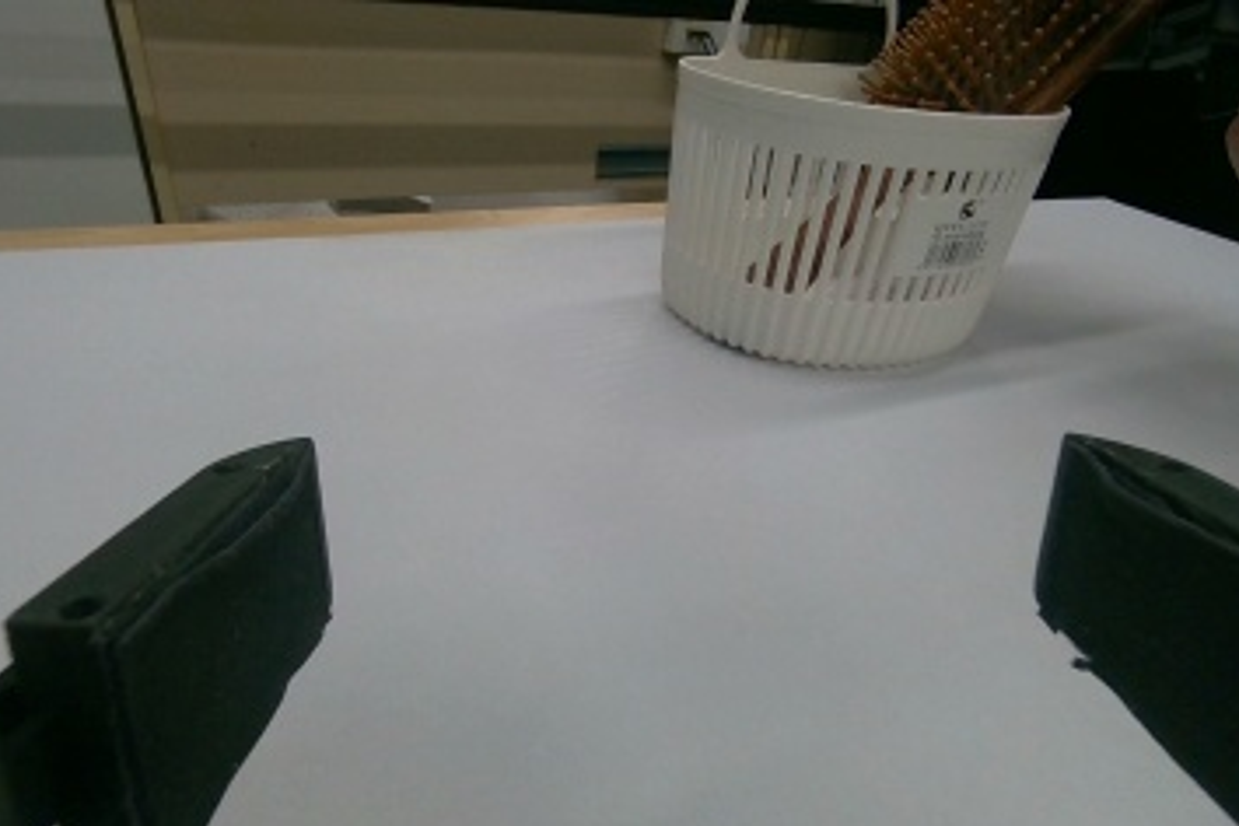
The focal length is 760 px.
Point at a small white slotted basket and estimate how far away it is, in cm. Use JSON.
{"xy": [848, 211], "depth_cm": 26.7}
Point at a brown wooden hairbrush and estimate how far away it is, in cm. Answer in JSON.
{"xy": [988, 57], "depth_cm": 30.9}
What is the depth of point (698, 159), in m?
0.293
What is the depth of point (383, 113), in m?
1.325
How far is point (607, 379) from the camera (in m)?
0.286
